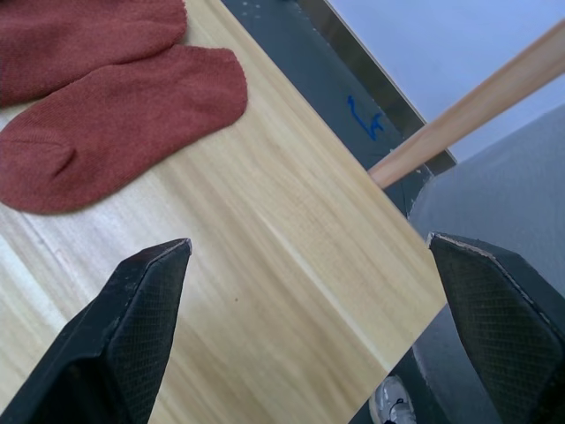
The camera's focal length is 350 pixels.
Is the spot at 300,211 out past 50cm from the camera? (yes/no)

No

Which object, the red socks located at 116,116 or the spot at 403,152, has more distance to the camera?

the spot at 403,152

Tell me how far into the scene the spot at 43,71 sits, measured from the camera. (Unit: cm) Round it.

Maybe 21cm.

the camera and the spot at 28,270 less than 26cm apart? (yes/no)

Yes

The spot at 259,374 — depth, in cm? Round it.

About 19cm from the camera.

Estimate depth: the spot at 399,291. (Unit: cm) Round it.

Roughly 23cm.

